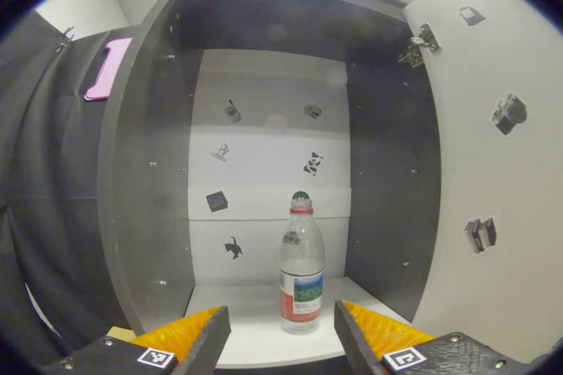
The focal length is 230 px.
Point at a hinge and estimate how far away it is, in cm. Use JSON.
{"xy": [416, 61], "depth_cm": 25.4}
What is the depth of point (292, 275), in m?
0.277
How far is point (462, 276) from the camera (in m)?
0.195
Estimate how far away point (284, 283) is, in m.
0.287
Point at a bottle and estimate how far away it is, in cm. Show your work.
Position in the image: (302, 264)
Endpoints: (280, 263), (323, 263)
Span in pixels = 323 - 280 = 43 px
Actual span ≈ 5.5 cm
Depth = focal length × actual span / span in pixels = 230 × 5.5 / 43 = 29.4 cm
